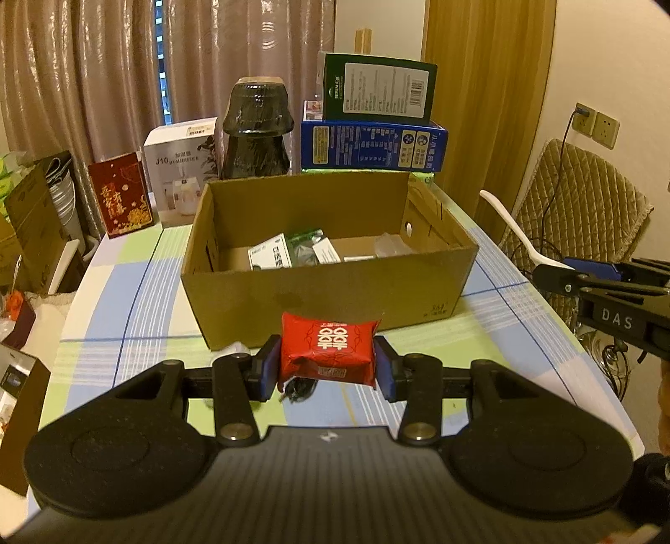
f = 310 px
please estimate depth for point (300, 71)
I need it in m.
about 1.212 m
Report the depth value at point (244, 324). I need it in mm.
about 338 mm
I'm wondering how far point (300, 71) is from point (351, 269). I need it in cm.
about 127.1 cm
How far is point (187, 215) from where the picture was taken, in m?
about 0.560 m
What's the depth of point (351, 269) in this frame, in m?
about 0.315 m
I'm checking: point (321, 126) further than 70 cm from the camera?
no
